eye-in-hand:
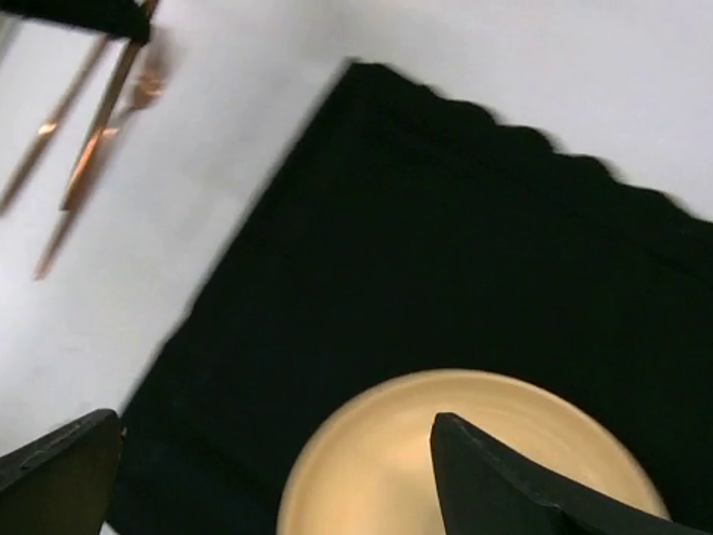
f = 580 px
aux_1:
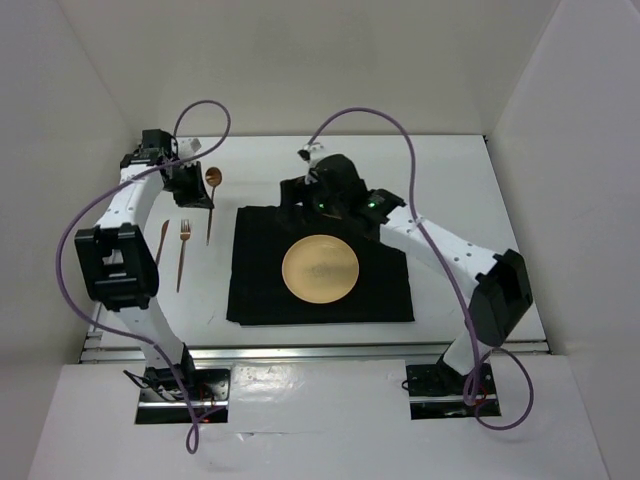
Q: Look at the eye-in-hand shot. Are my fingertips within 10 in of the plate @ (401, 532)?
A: yep
